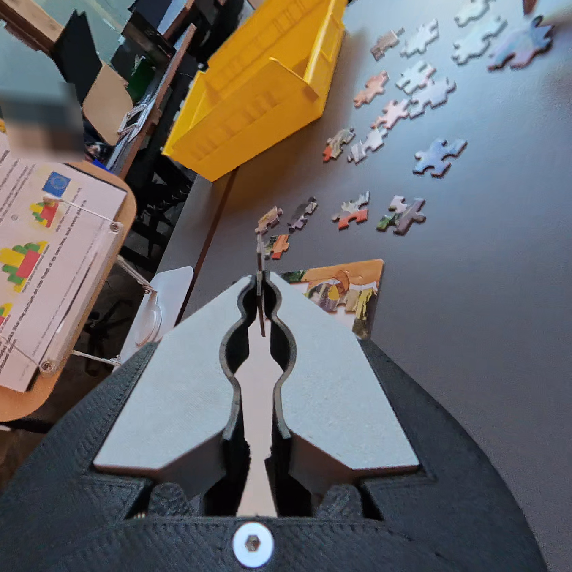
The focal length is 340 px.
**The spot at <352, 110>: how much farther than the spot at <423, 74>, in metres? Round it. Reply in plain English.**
The spot at <352, 110> sits 0.06 metres further back.

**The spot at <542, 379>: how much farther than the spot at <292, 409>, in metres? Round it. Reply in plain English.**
The spot at <542, 379> sits 0.12 metres further back.

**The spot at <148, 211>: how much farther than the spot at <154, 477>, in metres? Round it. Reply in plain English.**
The spot at <148, 211> sits 2.59 metres further back.

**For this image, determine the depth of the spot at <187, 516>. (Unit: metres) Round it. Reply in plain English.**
Around 0.05 metres.

